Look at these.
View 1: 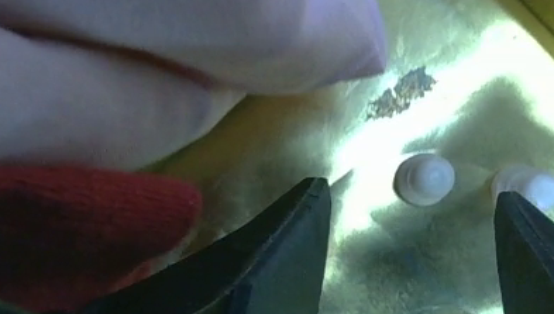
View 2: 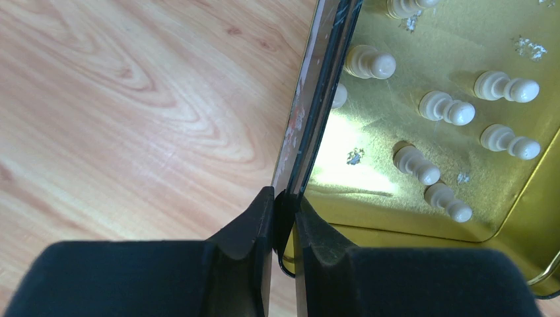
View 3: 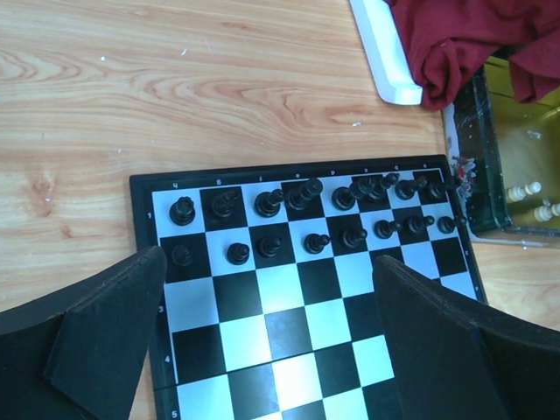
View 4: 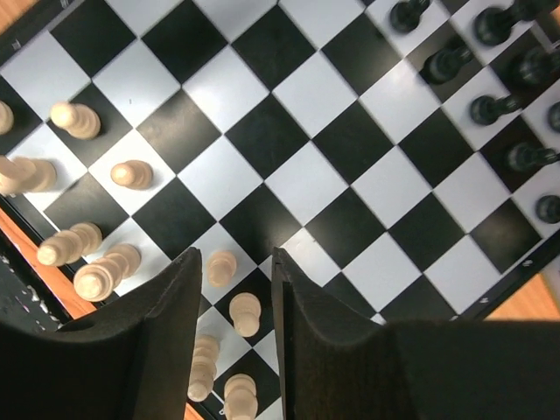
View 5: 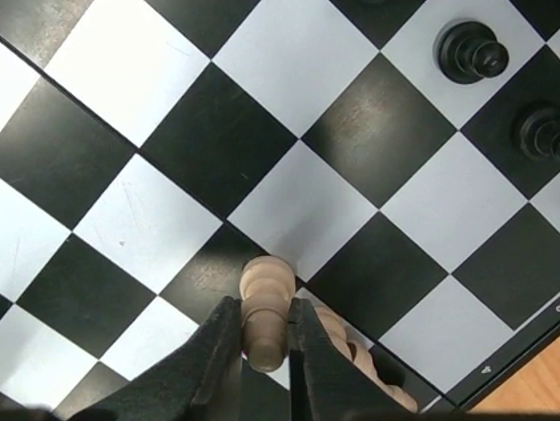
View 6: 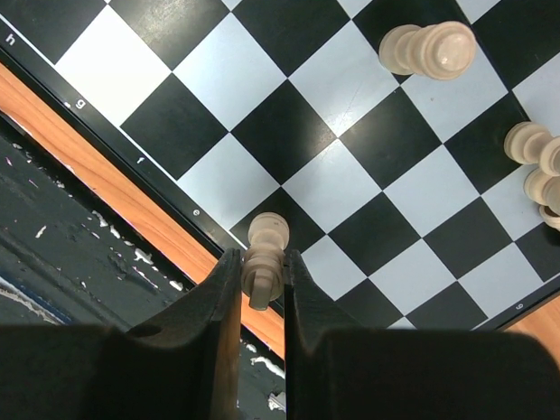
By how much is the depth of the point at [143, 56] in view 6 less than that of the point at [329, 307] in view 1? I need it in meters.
0.038 meters
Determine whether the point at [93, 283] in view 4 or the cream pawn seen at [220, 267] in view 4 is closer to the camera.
The point at [93, 283] in view 4
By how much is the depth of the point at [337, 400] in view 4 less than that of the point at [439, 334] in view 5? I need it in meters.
0.129 meters
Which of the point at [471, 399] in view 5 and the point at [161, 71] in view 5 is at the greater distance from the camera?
The point at [471, 399] in view 5
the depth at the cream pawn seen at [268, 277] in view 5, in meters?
About 0.157 meters
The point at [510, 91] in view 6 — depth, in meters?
About 0.154 meters
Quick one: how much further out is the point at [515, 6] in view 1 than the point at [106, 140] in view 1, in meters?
About 0.098 meters
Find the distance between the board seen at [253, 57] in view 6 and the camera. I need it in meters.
About 0.147 meters
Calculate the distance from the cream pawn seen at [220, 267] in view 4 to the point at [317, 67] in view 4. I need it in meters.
About 0.113 meters
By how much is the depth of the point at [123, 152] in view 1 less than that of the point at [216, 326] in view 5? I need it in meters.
0.026 meters
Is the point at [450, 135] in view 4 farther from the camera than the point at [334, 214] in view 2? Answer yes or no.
Yes
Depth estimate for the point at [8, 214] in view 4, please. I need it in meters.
About 0.179 meters
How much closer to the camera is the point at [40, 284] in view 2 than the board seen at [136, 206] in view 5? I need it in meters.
0.135 meters
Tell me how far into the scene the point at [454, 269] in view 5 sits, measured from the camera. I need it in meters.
About 0.174 meters
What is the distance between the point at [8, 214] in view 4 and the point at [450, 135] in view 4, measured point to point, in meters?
About 0.232 meters
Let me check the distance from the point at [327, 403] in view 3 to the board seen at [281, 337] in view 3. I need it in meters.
About 0.056 meters
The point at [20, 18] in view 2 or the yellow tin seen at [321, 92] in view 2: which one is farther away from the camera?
The point at [20, 18] in view 2
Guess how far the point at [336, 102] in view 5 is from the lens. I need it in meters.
About 0.157 meters
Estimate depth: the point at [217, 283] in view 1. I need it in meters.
About 0.087 meters
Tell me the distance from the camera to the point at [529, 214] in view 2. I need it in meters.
About 0.176 meters
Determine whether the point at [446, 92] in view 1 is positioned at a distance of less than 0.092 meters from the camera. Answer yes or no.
No
